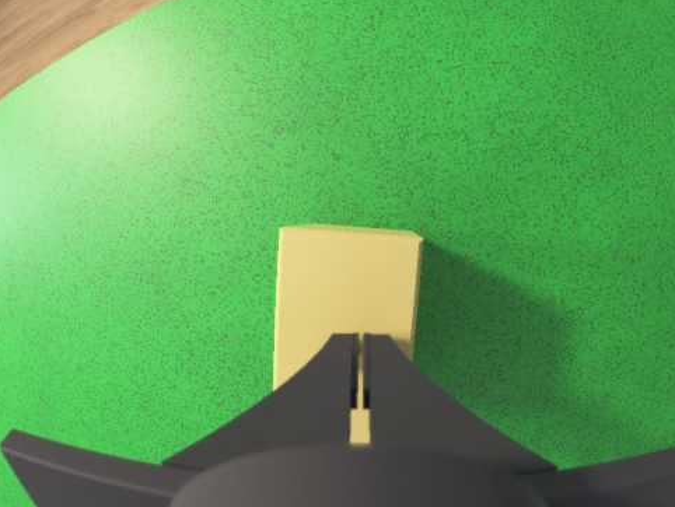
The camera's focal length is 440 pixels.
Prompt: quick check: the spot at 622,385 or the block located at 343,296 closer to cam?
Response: block located at 343,296

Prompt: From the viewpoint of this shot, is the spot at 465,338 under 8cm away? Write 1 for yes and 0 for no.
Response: 0

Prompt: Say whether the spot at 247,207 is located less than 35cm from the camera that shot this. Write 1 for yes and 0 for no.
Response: 1

